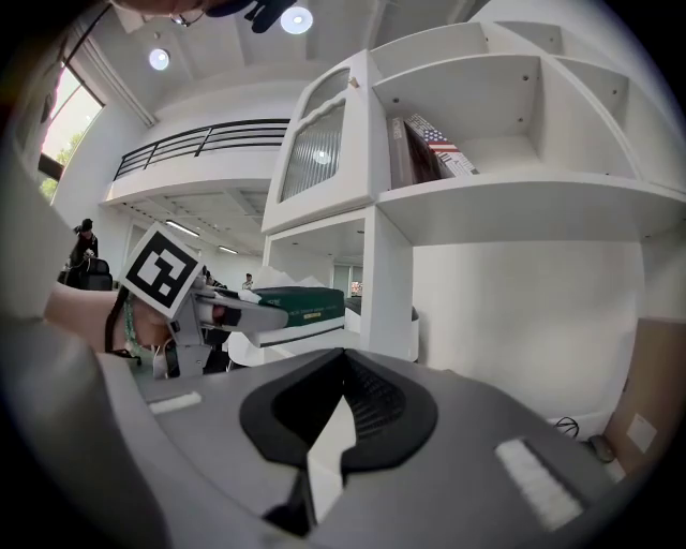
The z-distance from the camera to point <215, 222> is 3.308 m.
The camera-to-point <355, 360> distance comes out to 0.092 m.
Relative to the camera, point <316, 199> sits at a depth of 0.256 m.
